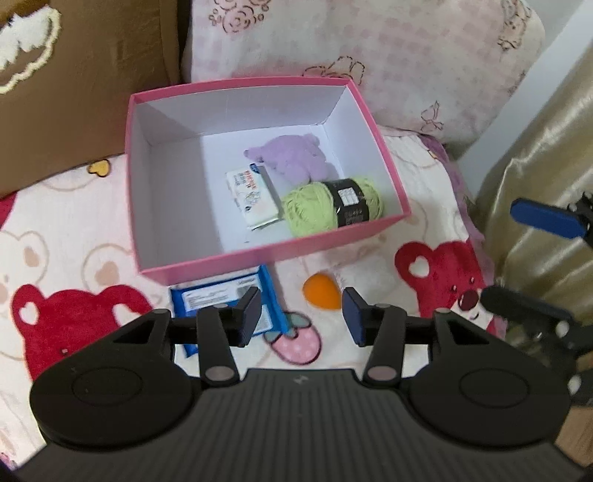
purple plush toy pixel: (292, 156)
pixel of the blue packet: (222, 296)
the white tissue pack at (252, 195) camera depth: 0.346 m
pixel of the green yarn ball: (329, 206)
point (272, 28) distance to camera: 0.253 m
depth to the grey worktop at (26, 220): not in frame
